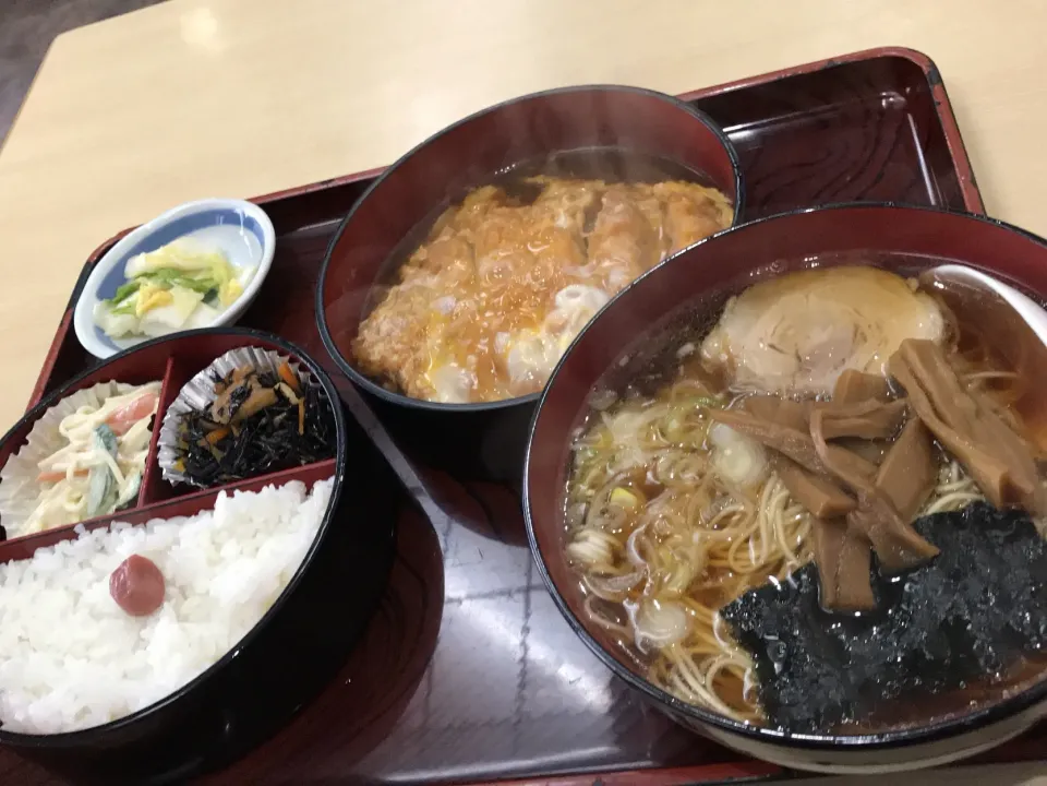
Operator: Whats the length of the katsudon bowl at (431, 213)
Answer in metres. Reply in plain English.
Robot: At full length, the katsudon bowl at (431, 213) measures close to 0.156 m.
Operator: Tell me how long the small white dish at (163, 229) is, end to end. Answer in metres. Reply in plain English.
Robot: Taking its longest dimension, the small white dish at (163, 229) measures about 0.094 m.
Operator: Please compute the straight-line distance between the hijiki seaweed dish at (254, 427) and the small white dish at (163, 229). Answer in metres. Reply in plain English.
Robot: A straight line from the hijiki seaweed dish at (254, 427) to the small white dish at (163, 229) would be 0.138 m long.
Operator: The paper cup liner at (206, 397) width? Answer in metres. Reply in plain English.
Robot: A gripper closing on the paper cup liner at (206, 397) needs an opening of about 0.057 m.
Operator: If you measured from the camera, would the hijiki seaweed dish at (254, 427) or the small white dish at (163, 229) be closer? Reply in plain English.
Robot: Of the hijiki seaweed dish at (254, 427) and the small white dish at (163, 229), the shallower in depth is the hijiki seaweed dish.
